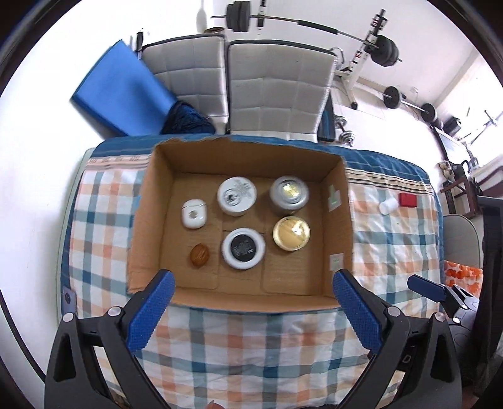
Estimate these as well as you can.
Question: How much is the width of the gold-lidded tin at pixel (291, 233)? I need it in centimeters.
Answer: 7.0

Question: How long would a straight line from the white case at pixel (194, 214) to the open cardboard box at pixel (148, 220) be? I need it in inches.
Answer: 3.5

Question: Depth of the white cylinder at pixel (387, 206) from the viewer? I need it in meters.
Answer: 0.370

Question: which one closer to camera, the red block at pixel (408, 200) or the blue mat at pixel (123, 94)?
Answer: red block

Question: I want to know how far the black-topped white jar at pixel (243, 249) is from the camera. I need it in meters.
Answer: 0.334

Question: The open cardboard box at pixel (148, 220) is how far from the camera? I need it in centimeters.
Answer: 29.2

